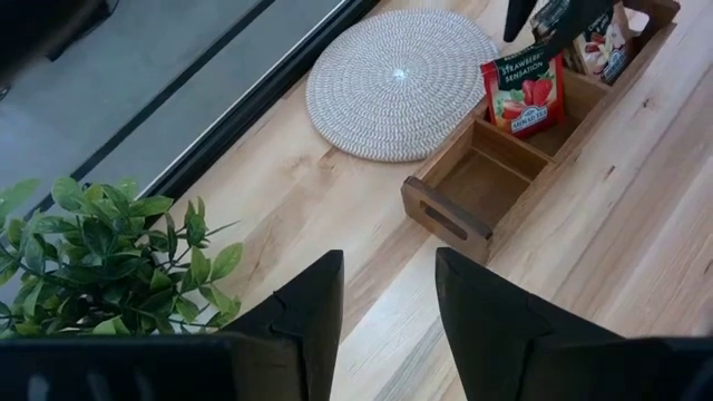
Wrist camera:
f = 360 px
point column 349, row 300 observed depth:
29.0 cm
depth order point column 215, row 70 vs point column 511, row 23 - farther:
point column 215, row 70
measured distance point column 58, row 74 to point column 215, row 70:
105.9 cm
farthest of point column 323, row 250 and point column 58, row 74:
point column 58, row 74
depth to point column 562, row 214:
28.3 cm
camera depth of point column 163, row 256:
25.6 cm
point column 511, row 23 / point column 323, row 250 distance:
22.4 cm
